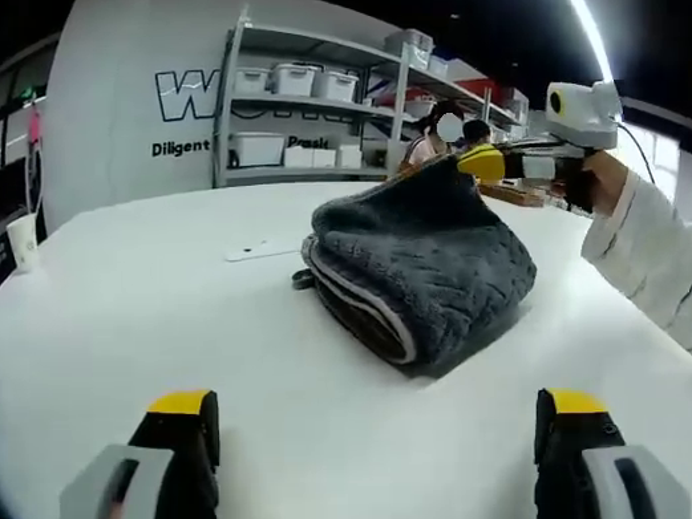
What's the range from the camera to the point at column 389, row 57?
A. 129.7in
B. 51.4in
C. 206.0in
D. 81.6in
D.
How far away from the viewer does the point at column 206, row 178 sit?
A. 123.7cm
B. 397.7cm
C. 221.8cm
C.
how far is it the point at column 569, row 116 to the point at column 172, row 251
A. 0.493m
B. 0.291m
A.
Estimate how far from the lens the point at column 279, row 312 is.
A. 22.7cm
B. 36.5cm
A.
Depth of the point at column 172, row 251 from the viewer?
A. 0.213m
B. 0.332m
B.
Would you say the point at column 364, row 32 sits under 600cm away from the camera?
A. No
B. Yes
B.
